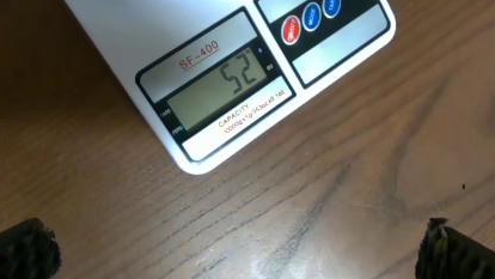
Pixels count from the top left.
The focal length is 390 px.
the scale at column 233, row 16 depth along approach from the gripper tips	12.7 centimeters
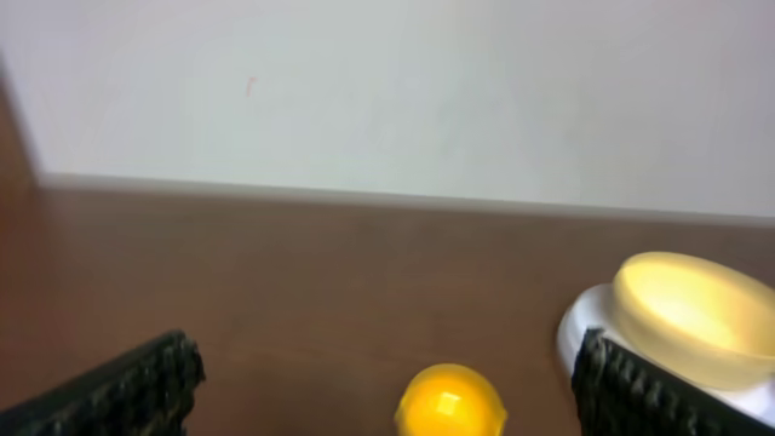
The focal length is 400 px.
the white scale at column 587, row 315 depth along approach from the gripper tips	18.9 centimeters
